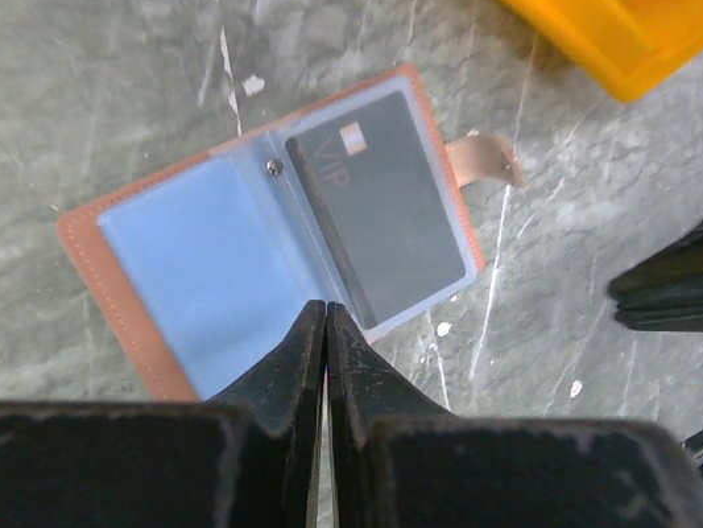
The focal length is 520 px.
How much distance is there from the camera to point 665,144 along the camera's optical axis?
326mm

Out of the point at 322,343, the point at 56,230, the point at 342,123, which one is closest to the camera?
the point at 322,343

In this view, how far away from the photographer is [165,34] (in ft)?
0.59

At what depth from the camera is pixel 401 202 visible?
0.708 feet

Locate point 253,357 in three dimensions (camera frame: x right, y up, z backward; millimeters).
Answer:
(-37, -35, -196)

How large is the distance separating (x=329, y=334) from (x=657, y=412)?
1.027 feet

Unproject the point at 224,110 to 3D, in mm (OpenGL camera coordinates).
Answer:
(-48, 59, -194)

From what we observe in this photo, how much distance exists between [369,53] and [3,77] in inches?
5.48

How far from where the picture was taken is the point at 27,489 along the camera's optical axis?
0.04m

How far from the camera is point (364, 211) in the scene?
0.21m

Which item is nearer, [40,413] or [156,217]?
[40,413]

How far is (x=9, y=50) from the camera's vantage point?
0.522 feet

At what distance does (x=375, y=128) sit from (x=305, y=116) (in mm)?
29

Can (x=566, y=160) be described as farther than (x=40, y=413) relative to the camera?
Yes

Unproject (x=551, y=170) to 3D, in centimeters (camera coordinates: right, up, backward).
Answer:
(10.8, 5.0, -28.0)

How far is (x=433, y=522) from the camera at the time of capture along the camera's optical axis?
0.03m

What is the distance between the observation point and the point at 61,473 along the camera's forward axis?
0.04m

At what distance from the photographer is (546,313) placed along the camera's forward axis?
0.29m

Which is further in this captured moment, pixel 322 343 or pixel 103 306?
pixel 103 306

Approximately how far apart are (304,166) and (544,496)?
173 millimetres

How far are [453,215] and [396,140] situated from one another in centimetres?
4.3

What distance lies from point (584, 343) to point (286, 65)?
0.749ft

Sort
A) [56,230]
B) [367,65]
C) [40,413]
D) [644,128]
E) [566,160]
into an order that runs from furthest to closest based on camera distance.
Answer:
[644,128]
[566,160]
[367,65]
[56,230]
[40,413]
